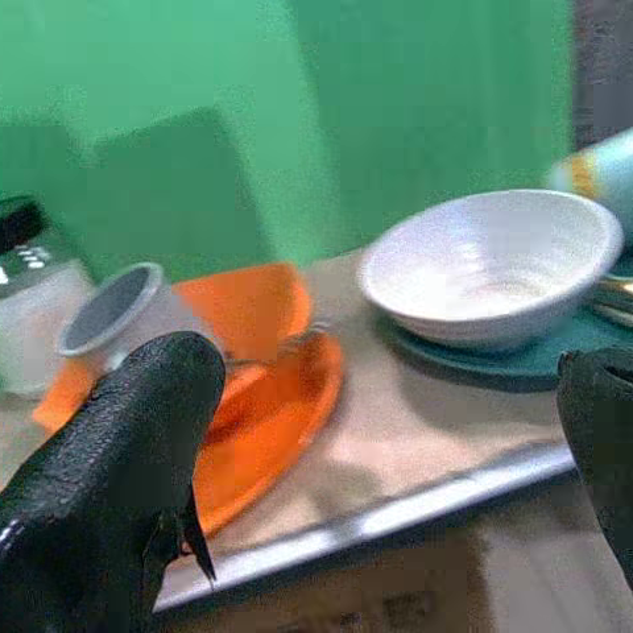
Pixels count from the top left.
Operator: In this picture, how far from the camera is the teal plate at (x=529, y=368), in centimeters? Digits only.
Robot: 32
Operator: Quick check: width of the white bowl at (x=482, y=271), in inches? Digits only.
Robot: 6
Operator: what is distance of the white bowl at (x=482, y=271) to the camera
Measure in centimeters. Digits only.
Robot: 38
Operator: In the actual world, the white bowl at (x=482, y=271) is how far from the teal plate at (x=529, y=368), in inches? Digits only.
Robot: 4
